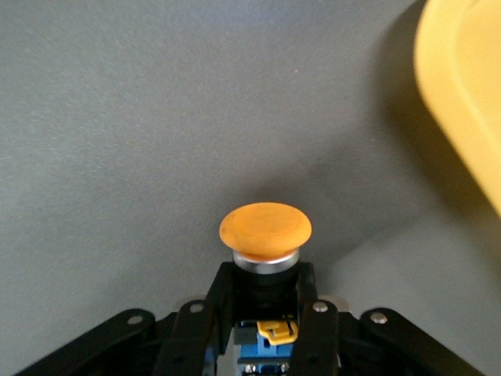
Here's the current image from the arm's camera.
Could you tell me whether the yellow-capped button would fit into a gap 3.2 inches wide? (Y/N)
Y.
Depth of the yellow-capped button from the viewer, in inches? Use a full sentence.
From where the picture was taken, the yellow-capped button is about 5.5 inches away.
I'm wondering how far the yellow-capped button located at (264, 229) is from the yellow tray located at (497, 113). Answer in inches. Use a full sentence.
The distance of the yellow tray from the yellow-capped button is about 5.0 inches.
